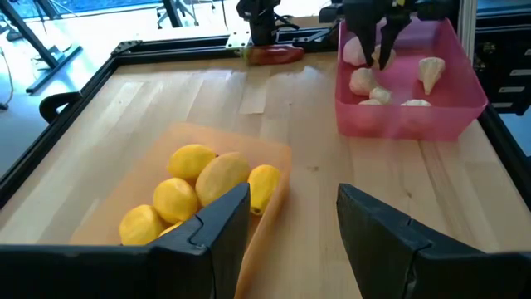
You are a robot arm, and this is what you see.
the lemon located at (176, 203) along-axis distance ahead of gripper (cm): 18
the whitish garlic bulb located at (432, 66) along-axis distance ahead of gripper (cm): 36
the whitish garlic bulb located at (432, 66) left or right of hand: right
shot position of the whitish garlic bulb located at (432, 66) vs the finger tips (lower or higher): higher
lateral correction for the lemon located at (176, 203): left
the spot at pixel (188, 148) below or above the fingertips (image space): above
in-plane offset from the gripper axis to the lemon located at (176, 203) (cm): 12 to the left / 11 down
